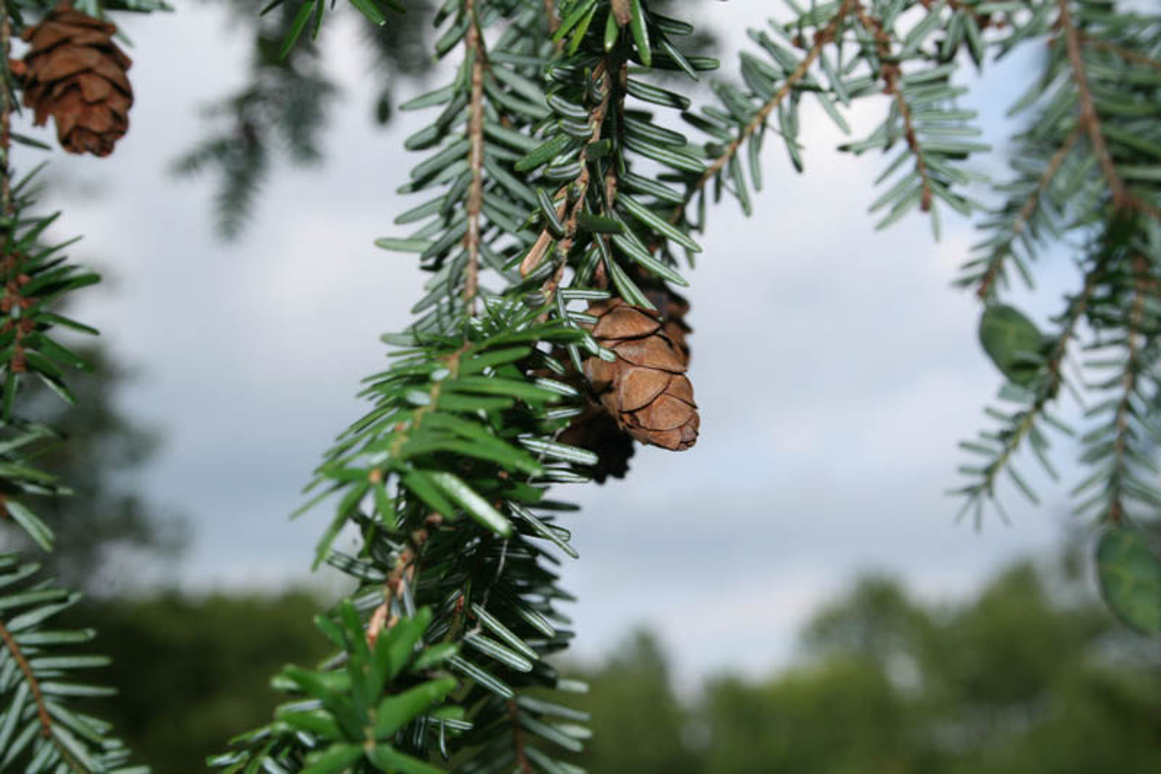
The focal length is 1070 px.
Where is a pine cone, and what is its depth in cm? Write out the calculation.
Pixel: (643, 376)
Edge pixels: (604, 301), (679, 450)
Span in pixels = sqrt((679 - 604)^2 + (450 - 301)^2) = 167 px
Actual span: about 2.0 cm
Depth = focal length * actual span / span in pixels = 1070 * 2.0 / 167 = 12.8 cm
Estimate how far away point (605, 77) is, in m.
0.132
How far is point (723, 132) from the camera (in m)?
0.167
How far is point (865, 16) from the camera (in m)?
0.170
